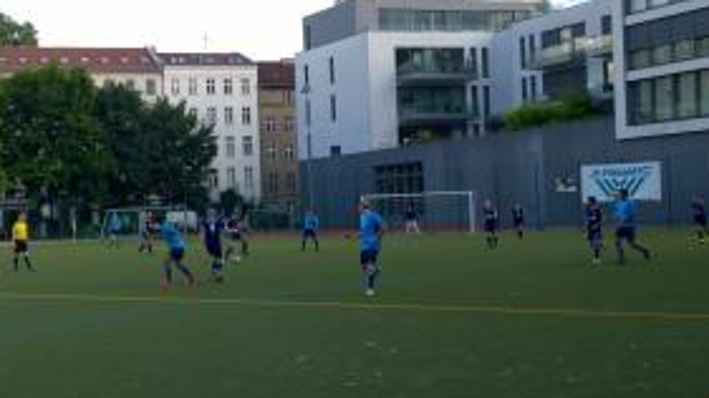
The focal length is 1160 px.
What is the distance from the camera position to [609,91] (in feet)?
247

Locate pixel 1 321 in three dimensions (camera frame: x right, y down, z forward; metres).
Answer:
(-6.09, 2.13, 19.46)

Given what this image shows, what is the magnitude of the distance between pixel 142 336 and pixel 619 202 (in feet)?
59.1

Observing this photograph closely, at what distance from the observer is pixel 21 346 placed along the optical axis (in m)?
15.6

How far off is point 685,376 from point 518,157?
61513 millimetres

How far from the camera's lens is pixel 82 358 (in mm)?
14094

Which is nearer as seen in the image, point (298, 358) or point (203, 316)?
point (298, 358)

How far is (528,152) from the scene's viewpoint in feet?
235

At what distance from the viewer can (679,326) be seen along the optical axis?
52.1ft

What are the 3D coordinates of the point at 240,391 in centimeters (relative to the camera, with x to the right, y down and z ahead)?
(-111, 188, 1123)

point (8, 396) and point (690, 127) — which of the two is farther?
point (690, 127)

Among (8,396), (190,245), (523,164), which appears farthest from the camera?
(523,164)

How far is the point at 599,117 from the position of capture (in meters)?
71.5

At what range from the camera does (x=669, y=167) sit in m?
62.1

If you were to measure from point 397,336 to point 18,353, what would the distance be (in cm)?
502

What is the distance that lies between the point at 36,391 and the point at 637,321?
28.9 feet

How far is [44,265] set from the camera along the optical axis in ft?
136

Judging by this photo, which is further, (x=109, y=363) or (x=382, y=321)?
(x=382, y=321)

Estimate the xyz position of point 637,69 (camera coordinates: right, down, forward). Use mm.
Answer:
(15159, -7065, 64930)

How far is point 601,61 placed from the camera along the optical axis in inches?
3084

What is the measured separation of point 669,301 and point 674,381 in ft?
28.3

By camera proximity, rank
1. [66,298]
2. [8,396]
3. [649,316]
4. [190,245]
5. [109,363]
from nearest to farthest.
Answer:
[8,396]
[109,363]
[649,316]
[66,298]
[190,245]

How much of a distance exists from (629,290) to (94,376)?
480 inches
